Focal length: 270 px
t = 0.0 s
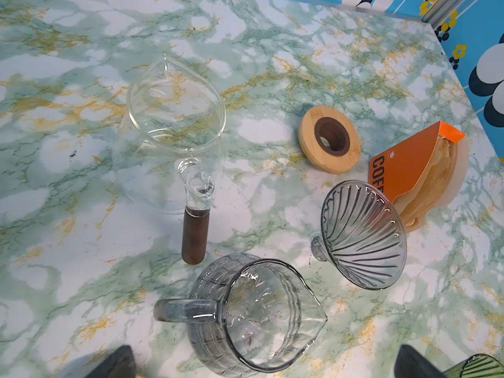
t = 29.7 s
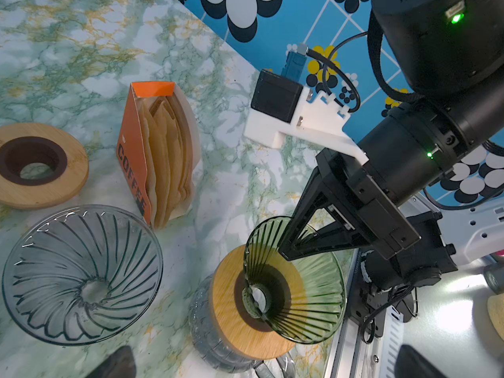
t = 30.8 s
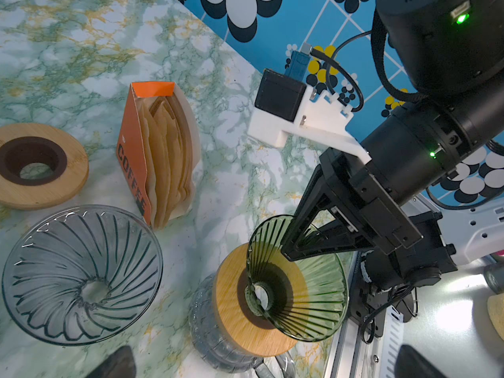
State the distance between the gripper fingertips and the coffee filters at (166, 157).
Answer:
251 mm
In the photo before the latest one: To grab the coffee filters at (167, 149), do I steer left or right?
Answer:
left
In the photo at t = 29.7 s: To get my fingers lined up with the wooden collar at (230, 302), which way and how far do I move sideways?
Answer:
left by 26 mm
